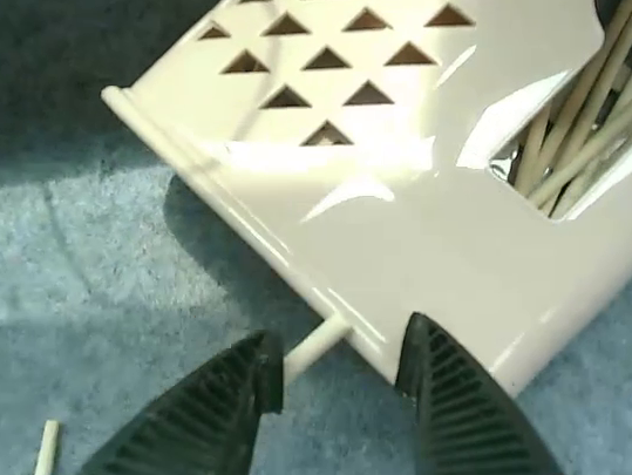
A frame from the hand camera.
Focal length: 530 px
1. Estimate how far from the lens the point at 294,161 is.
That's 5.9 inches.
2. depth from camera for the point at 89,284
7.7 inches.
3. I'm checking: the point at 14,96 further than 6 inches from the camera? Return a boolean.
True
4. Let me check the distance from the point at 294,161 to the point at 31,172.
Somewhere around 4.6 inches.
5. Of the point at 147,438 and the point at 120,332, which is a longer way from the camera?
the point at 120,332
